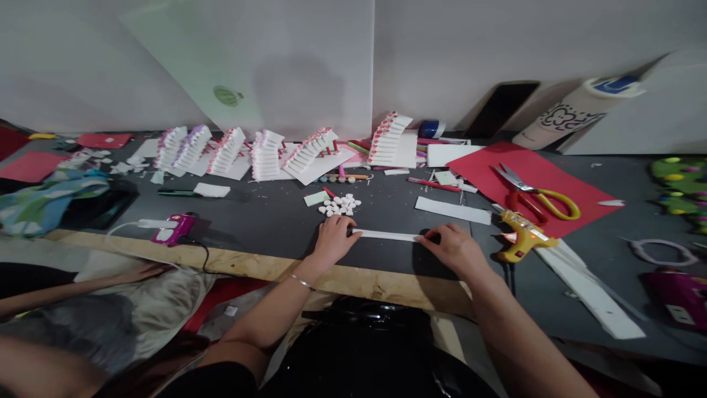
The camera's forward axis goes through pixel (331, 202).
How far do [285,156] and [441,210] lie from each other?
0.478 metres

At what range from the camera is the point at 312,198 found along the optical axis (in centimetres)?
46.3

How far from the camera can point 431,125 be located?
0.481 metres

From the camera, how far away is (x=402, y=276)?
352 mm

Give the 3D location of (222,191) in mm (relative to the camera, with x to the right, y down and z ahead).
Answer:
(-310, -41, 493)

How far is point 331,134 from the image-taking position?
1.527ft

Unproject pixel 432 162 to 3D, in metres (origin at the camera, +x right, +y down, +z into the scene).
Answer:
(0.276, -0.144, 0.473)

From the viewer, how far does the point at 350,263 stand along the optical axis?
376 mm

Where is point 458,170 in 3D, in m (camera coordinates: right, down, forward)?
(0.328, -0.108, 0.448)

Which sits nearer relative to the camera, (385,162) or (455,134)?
(385,162)

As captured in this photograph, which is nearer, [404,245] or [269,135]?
[404,245]

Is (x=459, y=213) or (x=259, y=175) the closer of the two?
(x=459, y=213)

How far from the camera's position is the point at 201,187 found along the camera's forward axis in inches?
18.91

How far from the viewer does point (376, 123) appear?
50.6 centimetres

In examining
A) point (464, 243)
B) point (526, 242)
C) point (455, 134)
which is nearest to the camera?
point (464, 243)

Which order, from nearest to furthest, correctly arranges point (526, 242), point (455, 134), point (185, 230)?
point (526, 242) < point (185, 230) < point (455, 134)

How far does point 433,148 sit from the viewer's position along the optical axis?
1.594 feet

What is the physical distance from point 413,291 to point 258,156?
0.582m

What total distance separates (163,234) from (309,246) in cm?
37.5

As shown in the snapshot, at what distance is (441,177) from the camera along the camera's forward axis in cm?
44.7

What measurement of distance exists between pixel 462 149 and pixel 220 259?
73.7 cm

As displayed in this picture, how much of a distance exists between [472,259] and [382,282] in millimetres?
172

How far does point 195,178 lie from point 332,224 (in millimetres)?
510
